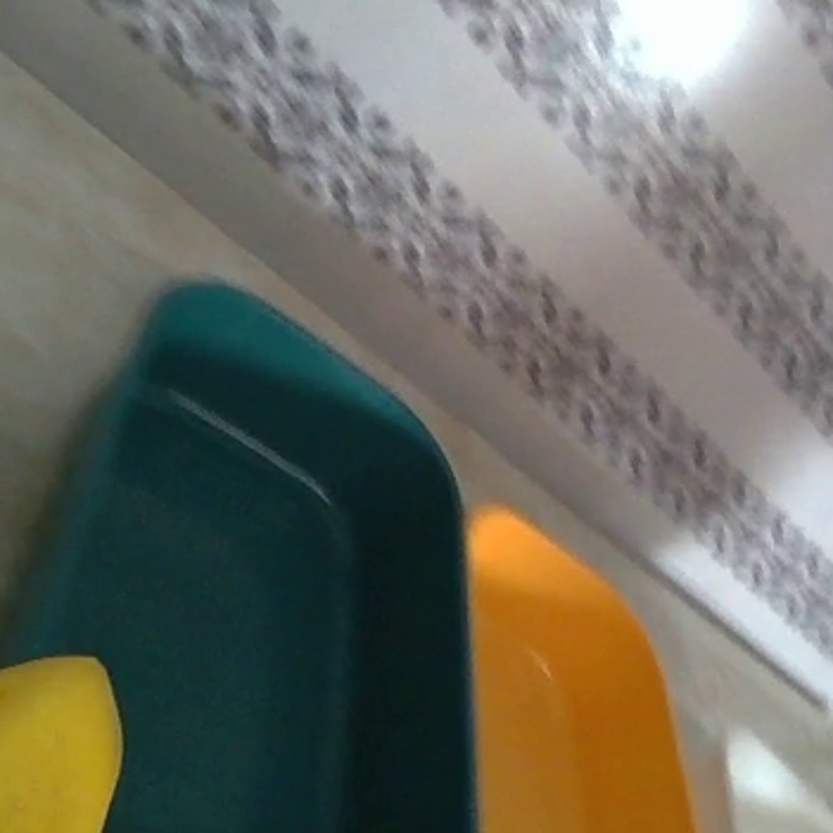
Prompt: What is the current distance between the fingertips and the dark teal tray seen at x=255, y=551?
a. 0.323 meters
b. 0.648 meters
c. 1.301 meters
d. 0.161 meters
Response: a. 0.323 meters

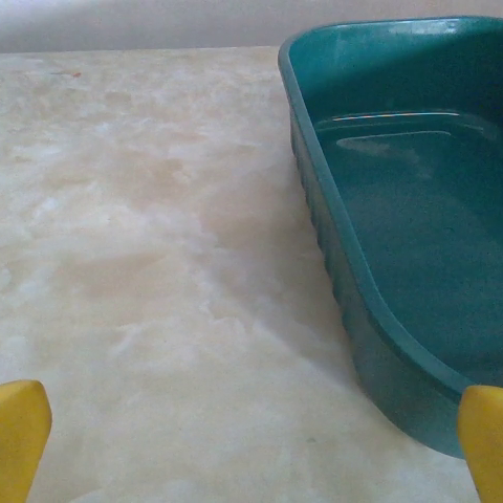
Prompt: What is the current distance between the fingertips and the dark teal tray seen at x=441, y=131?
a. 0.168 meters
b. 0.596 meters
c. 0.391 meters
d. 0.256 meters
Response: d. 0.256 meters

